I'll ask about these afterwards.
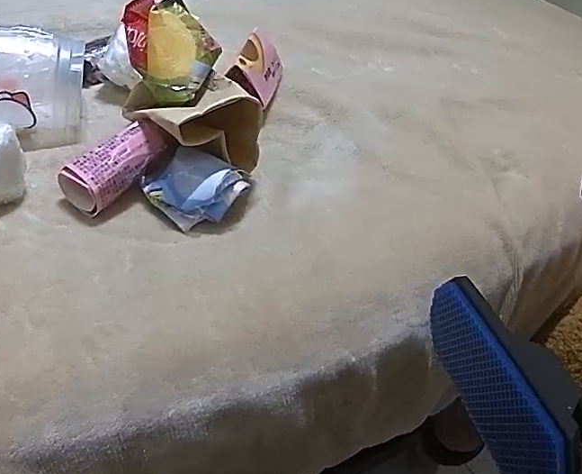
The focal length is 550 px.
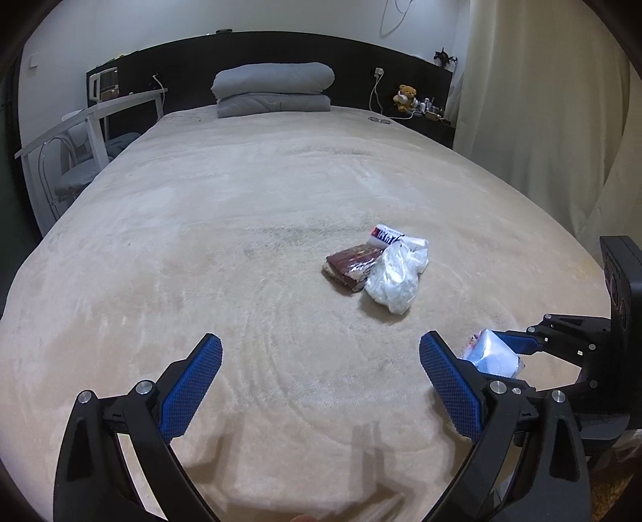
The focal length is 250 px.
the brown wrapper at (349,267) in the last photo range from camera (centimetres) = 24.4
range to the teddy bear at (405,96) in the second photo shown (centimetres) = 156.8
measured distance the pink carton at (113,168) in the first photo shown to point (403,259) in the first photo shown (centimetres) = 17.6
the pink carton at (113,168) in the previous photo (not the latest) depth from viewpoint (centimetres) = 29.6
